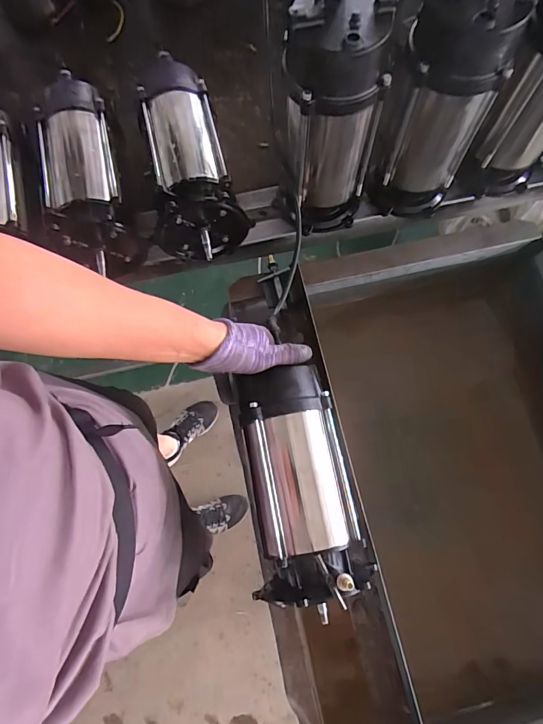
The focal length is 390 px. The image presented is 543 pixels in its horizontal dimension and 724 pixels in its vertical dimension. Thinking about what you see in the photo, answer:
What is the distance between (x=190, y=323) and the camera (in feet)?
1.399

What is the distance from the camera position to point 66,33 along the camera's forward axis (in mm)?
894

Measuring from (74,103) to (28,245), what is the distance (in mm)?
449

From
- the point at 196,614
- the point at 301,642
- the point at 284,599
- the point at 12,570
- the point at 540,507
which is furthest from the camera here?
the point at 196,614

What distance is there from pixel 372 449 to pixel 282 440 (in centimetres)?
39.4

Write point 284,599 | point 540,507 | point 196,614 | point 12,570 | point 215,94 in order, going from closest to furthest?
1. point 12,570
2. point 284,599
3. point 540,507
4. point 215,94
5. point 196,614

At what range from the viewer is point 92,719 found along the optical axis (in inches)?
45.32

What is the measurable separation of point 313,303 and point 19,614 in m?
0.623

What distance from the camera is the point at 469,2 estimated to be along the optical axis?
17.62 inches

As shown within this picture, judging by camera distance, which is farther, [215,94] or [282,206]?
[215,94]

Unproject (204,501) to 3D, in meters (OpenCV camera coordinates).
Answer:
(-0.233, 0.495, 1.330)

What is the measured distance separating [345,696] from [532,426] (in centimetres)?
64.0

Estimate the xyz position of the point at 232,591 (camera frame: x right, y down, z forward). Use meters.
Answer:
(-0.126, 0.751, 1.216)

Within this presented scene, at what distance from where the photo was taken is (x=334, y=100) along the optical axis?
47.6 centimetres

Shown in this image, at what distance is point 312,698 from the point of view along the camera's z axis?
1.618ft

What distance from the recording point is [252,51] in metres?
0.807

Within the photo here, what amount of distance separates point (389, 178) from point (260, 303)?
0.929ft

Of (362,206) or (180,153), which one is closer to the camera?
(180,153)

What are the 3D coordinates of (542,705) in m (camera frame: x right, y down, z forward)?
(0.399, 0.508, 0.539)

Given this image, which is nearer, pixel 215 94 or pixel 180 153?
pixel 180 153

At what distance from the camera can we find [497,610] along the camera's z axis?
2.196 feet

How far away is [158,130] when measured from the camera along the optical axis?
63.4 centimetres

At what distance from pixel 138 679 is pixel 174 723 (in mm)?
177
